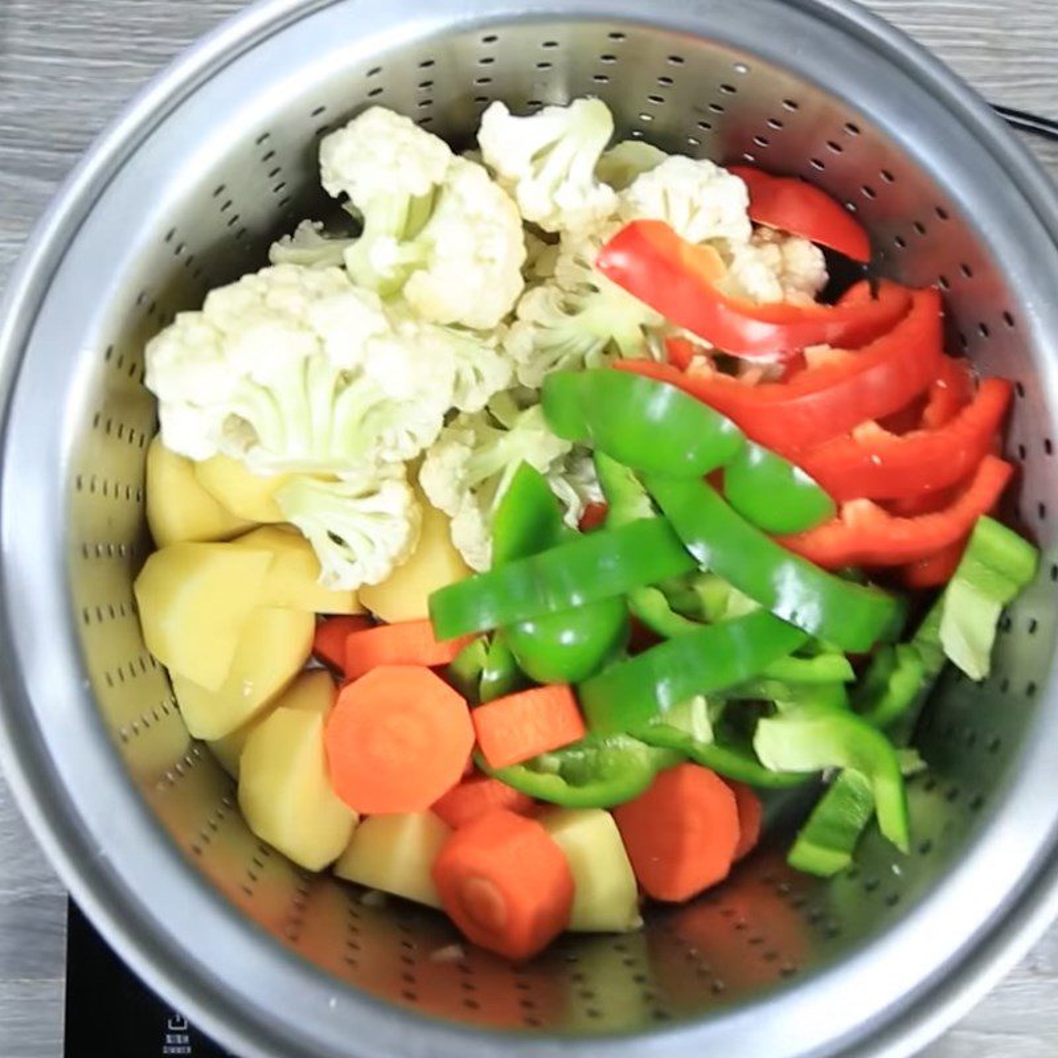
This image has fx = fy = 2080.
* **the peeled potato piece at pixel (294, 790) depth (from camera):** 0.533m
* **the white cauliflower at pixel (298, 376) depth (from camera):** 0.514m
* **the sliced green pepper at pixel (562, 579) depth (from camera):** 0.522m
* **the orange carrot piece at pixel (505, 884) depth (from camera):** 0.525m
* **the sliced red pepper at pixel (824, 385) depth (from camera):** 0.514m
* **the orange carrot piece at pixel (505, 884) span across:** 0.037m
